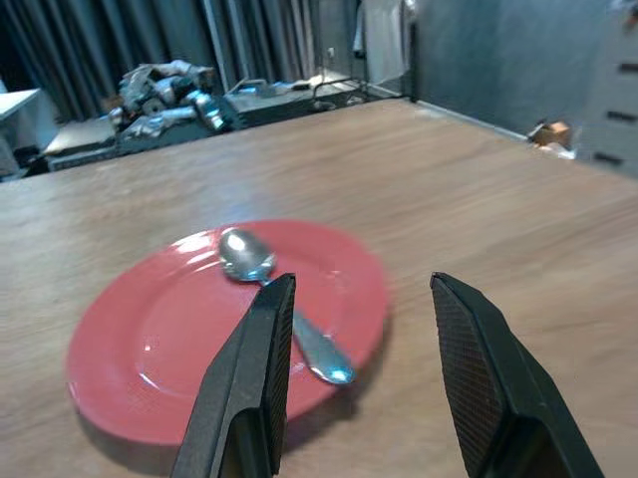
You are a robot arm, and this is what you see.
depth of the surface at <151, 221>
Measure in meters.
Looks like 0.417 m.
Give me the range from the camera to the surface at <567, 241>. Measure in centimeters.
Maybe 29.7 cm.
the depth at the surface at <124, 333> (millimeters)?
About 250 mm.
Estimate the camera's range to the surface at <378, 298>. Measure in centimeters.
Approximately 24.6 cm.
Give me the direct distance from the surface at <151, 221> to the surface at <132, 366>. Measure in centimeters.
Best guess: 22.2 cm.
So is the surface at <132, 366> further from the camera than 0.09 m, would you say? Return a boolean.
true
